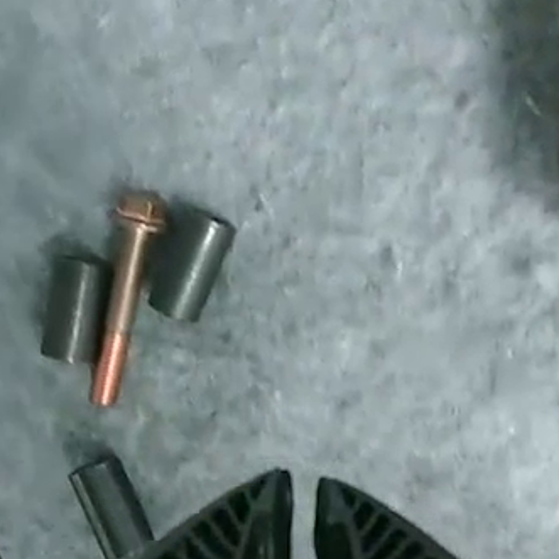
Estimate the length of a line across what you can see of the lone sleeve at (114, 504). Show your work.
True size: about 1.8 cm
Edge pixels: (87, 517), (136, 494)
Size in the image = sqrt((136 - 87)^2 + (517 - 494)^2) = 54 px
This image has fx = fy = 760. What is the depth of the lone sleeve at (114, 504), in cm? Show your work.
Distance from the camera = focal length * true size / size in the image = 760 * 1.8 / 54 = 25.3 cm
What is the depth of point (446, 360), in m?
0.25
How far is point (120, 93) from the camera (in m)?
0.25
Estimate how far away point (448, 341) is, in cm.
24.7
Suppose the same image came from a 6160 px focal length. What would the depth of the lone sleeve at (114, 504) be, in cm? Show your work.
Distance from the camera = focal length * true size / size in the image = 6160 * 1.8 / 54 = 205.3 cm
